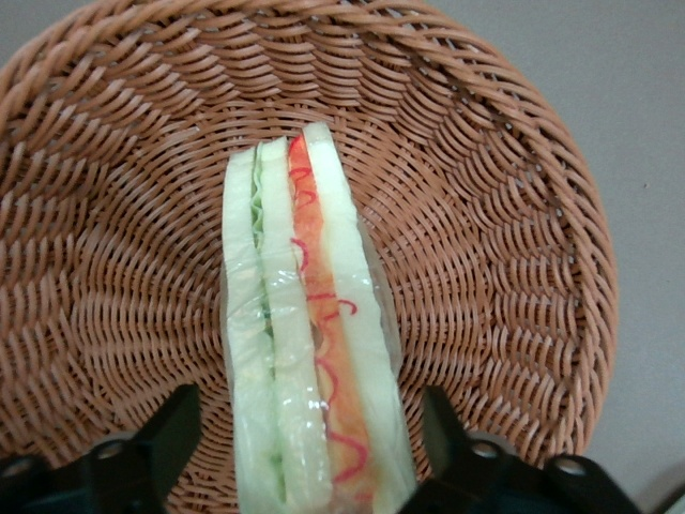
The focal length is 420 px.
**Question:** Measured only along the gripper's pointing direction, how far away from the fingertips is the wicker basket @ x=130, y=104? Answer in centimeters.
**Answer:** 3.4 centimeters

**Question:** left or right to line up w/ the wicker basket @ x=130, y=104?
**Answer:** left

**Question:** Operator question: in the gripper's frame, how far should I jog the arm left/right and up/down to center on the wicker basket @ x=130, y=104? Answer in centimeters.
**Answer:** 8.0 centimeters to the left / 11.6 centimeters up

